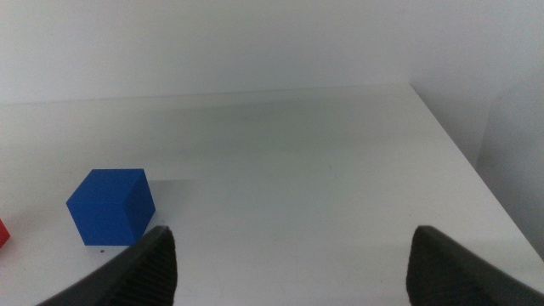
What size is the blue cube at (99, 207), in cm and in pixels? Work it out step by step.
Physical size ≈ 7.6 cm
Edges: (68, 208), (155, 206)
Size in pixels = √((155 - 68)² + (208 - 206)²) = 87 px
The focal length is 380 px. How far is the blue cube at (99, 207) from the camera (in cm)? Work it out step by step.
Distance = focal length · physical size / size in pixels = 380 · 7.6 / 87 = 33.2 cm
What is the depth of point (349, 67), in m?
0.611
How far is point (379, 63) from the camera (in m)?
0.607
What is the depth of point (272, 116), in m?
0.553
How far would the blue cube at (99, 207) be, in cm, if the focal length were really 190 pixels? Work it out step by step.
Distance = focal length · physical size / size in pixels = 190 · 7.6 / 87 = 16.6 cm
